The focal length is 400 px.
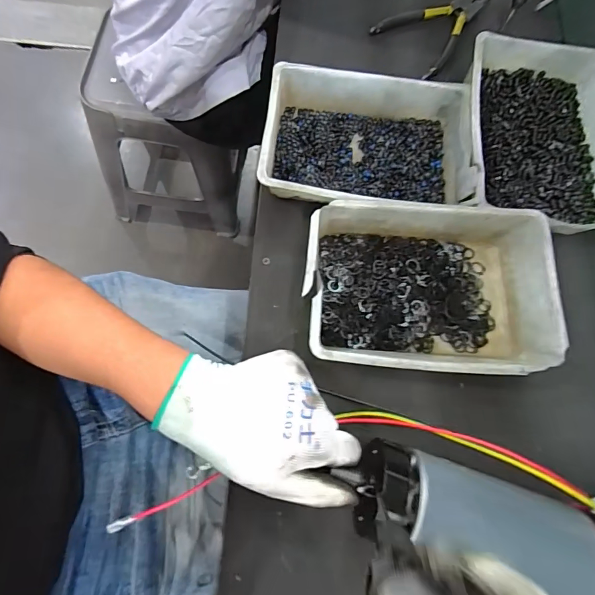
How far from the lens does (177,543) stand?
465 millimetres

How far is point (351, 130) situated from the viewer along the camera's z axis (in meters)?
0.438

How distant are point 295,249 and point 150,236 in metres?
0.914

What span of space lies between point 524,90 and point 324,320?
0.346m

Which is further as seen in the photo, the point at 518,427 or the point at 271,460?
the point at 518,427

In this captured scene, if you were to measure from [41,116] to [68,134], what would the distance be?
0.120m

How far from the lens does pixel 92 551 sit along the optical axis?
0.415 meters

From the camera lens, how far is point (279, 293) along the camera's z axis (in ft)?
1.288

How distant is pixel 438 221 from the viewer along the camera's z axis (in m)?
0.388

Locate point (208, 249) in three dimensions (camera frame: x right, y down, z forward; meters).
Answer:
(-0.275, -0.151, 1.182)

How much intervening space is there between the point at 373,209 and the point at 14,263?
0.330 meters

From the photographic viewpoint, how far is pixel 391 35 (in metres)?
0.484

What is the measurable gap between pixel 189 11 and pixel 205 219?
27.47 inches

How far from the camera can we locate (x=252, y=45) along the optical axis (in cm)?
59.3

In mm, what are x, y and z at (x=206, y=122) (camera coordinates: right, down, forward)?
(-155, -296, 631)

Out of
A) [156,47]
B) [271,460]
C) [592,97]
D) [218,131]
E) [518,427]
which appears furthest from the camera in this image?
[218,131]

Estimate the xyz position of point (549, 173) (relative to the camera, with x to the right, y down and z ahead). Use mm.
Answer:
(251, -131, 440)

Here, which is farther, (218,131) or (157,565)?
(218,131)

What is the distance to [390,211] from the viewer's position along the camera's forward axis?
374mm

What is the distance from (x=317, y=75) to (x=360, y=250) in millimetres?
186

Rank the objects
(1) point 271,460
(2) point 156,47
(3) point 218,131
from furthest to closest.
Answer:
(3) point 218,131
(2) point 156,47
(1) point 271,460

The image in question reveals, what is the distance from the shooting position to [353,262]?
15.77 inches

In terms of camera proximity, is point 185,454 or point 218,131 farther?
point 218,131
